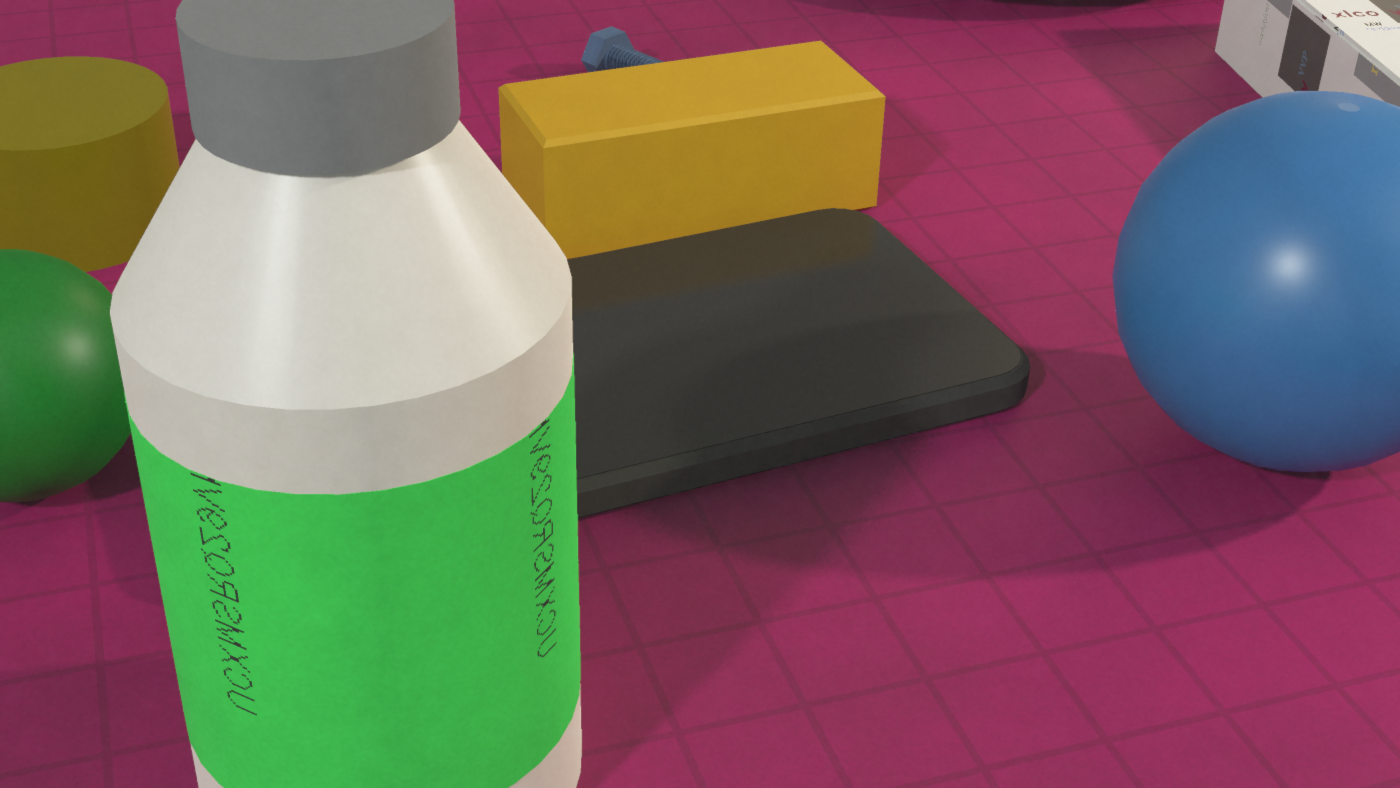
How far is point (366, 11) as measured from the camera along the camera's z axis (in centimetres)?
19.5

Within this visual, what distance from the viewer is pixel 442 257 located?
0.20 meters

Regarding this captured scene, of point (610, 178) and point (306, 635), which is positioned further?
point (610, 178)

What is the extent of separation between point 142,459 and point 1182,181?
0.583ft

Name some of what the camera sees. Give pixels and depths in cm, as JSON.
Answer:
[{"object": "ball", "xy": [1272, 282], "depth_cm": 28.5}]

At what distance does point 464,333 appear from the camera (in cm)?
19.8

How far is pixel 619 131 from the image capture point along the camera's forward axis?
37.1cm

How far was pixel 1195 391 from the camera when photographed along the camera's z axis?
0.987ft

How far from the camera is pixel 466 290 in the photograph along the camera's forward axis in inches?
7.83

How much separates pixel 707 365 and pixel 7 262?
0.405ft

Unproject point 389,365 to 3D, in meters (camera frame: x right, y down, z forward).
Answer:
(-0.034, -0.003, 0.194)

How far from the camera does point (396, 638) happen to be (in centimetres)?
21.2

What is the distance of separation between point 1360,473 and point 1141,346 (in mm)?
51

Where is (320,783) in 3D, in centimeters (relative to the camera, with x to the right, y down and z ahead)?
(-4.8, 4.9, 22.4)

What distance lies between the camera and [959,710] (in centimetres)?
27.0

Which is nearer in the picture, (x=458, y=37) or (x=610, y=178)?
(x=610, y=178)

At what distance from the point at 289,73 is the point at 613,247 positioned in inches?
7.95

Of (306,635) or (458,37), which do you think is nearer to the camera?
(306,635)
